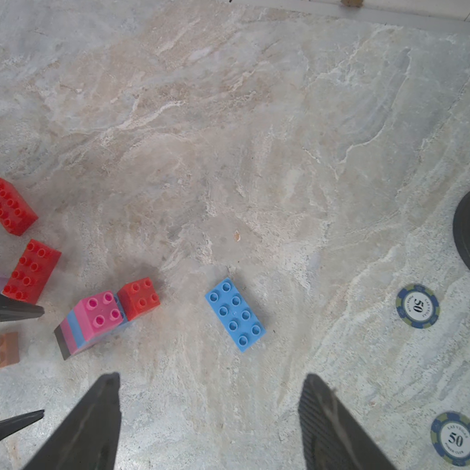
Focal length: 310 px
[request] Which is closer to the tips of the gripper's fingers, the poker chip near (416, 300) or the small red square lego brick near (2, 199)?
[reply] poker chip
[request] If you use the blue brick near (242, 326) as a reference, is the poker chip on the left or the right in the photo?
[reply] right
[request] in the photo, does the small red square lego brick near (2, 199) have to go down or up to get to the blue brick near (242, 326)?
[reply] down
